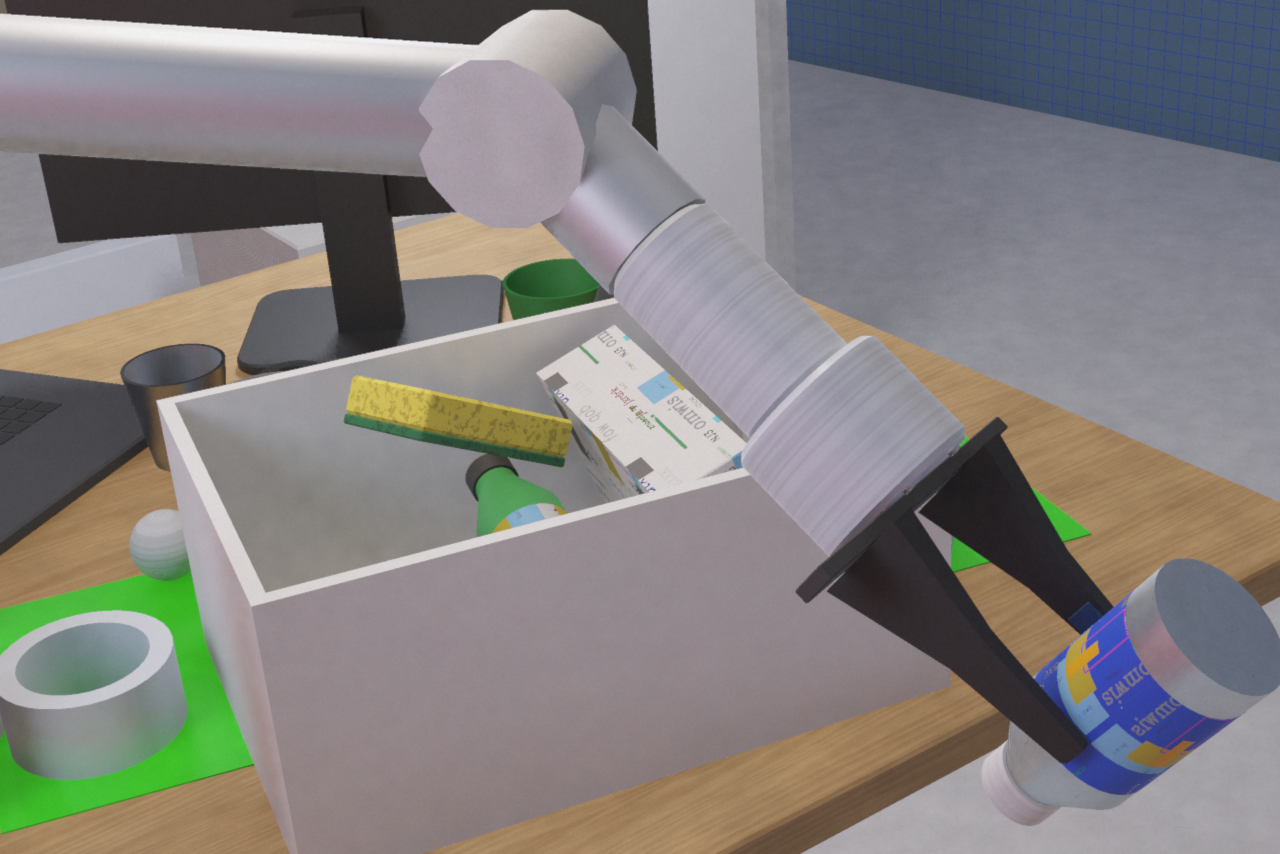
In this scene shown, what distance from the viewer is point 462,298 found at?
1637 mm

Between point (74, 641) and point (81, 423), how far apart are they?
0.379 metres

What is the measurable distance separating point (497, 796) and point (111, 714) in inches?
9.11

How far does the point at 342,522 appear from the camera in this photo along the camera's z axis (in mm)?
1164

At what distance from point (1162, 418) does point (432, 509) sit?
2.424m

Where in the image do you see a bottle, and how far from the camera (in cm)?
(1142, 692), 60.3 cm

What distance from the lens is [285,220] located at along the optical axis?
1566mm

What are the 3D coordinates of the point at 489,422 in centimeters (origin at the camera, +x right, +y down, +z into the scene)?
(-8.4, -0.3, 104.7)

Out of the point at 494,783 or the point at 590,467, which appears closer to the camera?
the point at 494,783

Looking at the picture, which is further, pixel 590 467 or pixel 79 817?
pixel 590 467

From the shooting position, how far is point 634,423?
1.063 meters

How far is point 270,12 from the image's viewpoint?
148.9 centimetres

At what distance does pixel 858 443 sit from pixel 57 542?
2.728ft

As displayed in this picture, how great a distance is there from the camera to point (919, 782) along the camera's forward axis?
1033 mm

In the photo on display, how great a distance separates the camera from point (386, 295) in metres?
1.571

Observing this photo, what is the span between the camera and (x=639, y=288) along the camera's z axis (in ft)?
2.182

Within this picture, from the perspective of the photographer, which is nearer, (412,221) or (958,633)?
(958,633)

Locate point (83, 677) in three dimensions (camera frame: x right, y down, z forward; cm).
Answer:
(-33.5, 15.1, 112.3)
